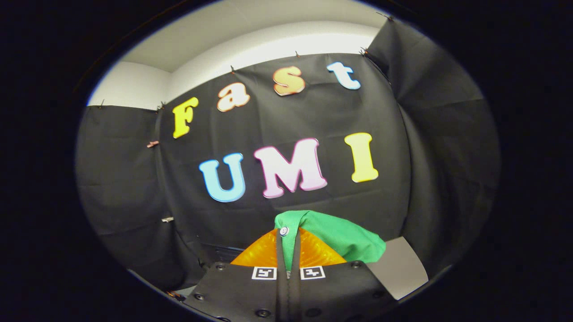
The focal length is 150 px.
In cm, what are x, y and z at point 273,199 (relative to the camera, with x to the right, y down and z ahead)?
(-9.3, 20.5, 79.3)

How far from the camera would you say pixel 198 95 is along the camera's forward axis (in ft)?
2.732

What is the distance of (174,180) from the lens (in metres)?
0.850

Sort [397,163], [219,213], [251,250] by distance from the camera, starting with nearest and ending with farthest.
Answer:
[251,250] → [397,163] → [219,213]

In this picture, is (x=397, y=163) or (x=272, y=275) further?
(x=397, y=163)

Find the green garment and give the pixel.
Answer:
(344, 239)

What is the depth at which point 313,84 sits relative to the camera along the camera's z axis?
29.77 inches

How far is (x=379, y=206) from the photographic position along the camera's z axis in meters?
0.730

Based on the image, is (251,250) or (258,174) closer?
(251,250)

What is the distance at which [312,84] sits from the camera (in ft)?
2.482

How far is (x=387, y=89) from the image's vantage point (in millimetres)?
664

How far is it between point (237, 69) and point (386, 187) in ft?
4.471

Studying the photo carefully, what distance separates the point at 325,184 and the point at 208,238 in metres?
0.946

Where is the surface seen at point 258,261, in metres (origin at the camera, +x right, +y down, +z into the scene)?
(-0.022, 0.074, 0.078)

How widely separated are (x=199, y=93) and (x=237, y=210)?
1027 mm

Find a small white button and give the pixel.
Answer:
[284,230]

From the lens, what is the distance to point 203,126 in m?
0.825

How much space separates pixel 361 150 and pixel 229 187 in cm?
80.0

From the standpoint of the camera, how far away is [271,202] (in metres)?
0.795
